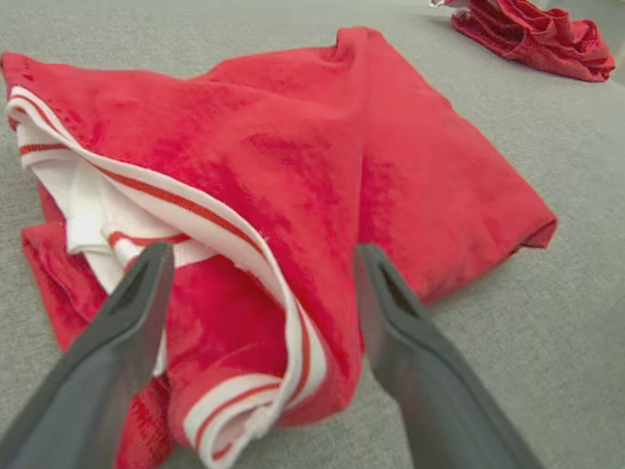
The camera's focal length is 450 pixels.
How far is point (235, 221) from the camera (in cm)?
13.4
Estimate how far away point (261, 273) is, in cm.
13.0
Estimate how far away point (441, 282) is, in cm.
15.7
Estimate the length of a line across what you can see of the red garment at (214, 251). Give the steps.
True size ≈ 20.7 cm
Edges: (34, 273), (549, 211)
Size in the image = √((549 − 34)² + (273 − 211)²) = 519 px
